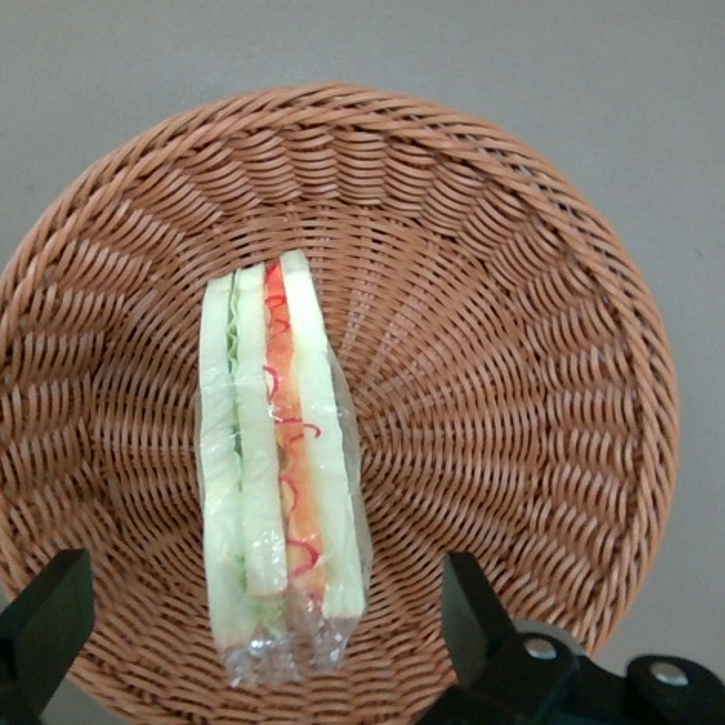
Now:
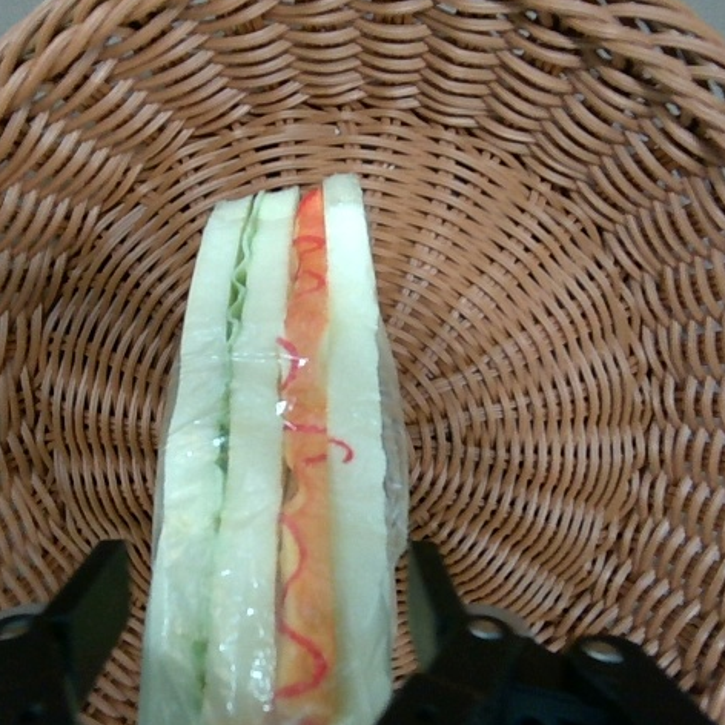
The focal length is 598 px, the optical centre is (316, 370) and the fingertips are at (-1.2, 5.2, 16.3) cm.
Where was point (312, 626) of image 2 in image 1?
[306, 534]
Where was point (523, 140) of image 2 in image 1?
[415, 209]
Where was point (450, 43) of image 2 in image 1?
[350, 158]
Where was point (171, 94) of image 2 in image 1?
[168, 213]
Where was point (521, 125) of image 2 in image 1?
[411, 200]
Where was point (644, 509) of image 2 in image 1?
[553, 458]
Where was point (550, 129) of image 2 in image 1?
[430, 201]
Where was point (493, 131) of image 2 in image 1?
[394, 205]
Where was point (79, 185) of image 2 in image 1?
[110, 281]
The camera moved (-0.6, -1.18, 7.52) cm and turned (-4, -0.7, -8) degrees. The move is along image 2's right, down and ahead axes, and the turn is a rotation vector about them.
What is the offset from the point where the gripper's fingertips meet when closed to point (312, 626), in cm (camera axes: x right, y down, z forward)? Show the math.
Match in image 1: (306, 534)
Lens distortion: small
Without the rotation = (306, 534) rotated by (4, 0.7, 8) degrees = (294, 488)
Shift in y = 488 − 626 = -138 px
Pixels from centre = 488 − 370 = 118 px
Depth = (focal length × move down − pixels from centre × move ahead) / shift = (598 × (-1.18) − 118 × 7.52) / (-138) = (-705.64 − 887.36) / (-138) = -1593 / (-138) = 11.5 cm
Right of the camera = (x − centre x) × depth / focal length = (312 − 316) × 11.5 / 598 = -0.1 cm
Down from the camera = (y − centre y) × depth / focal length = (626 − 370) × 11.5 / 598 = 4.9 cm
From the fingertips = (right, down, depth) − fingertips = (-0.1, 4.9, 11.5) − (-1.2, 5.2, 16.3) = (1.1, -0.3, -4.8) cm
If I closed now, would that point be between the fingertips? maybe
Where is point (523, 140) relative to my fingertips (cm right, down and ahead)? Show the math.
Match in image 1: (415, 209)
Lens distortion: small
Without the rotation = (415, 209) rotated by (4, 0.7, 8) degrees = (450, 179)
Shift in x = 450 − 523 = -73 px
Pixels from centre = 450 − 316 = 134 px
Depth = (focal length × move right − pixels from centre × move ahead) / shift = (598 × (-0.6) − 134 × 7.52) / (-73) = (-358.8 − 1007.68) / (-73) = -1366.48 / (-73) = 18.7 cm
Right of the camera = (x − centre x) × depth / focal length = (523 − 316) × 18.7 / 598 = 6.5 cm
Down from the camera = (y − centre y) × depth / focal length = (140 − 370) × 18.7 / 598 = -7.2 cm
From the fingertips = (right, down, depth) − fingertips = (6.5, -7.2, 18.7) − (-1.2, 5.2, 16.3) = (7.7, -12.4, 2.4) cm
If I closed now, would that point be between the fingertips? no
